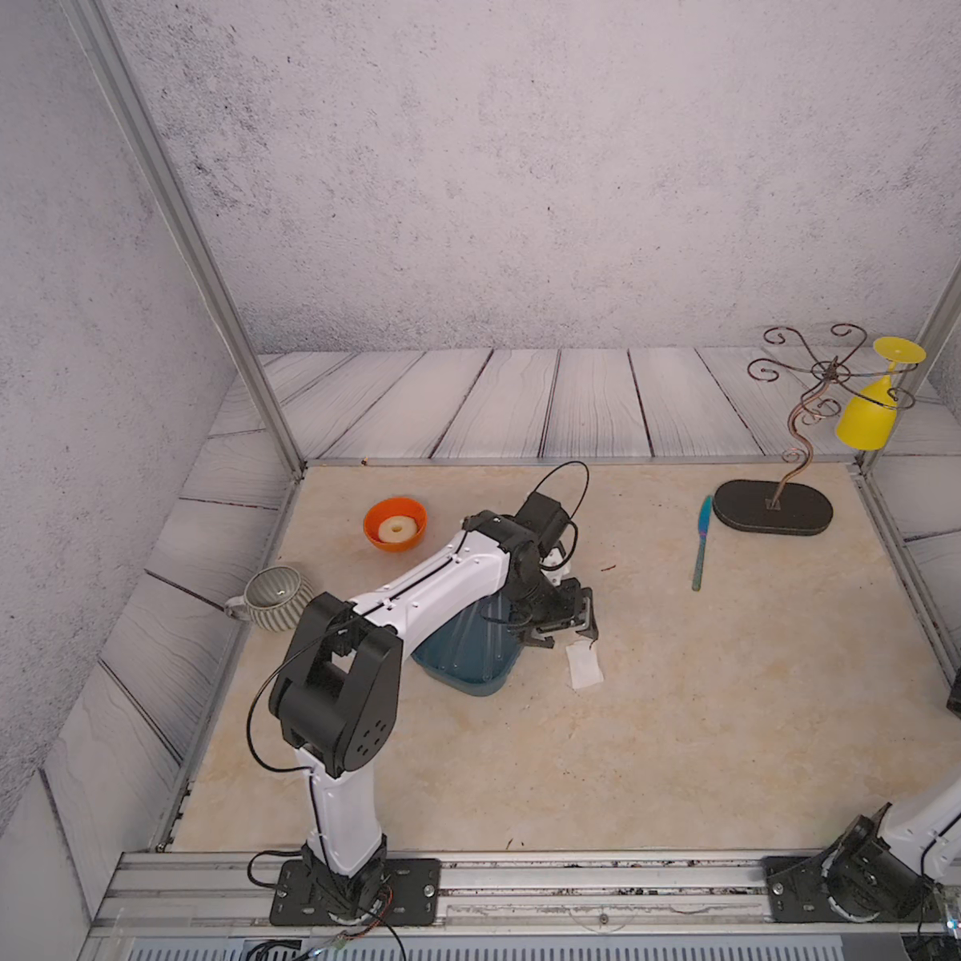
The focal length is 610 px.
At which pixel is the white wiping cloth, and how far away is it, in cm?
(583, 665), 92.9 cm
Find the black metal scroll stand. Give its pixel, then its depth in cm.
(782, 506), 113.3 cm
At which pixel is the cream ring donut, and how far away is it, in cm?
(392, 528), 107.7 cm
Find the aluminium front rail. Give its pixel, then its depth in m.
(148, 890), 0.756 m
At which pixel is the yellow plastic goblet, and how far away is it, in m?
(866, 422), 0.990 m
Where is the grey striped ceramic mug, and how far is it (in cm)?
(264, 601), 100.8 cm
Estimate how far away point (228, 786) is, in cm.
83.5
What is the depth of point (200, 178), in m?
0.860
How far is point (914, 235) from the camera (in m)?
0.924
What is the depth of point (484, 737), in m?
0.882
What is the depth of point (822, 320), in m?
1.040
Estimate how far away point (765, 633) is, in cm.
98.5
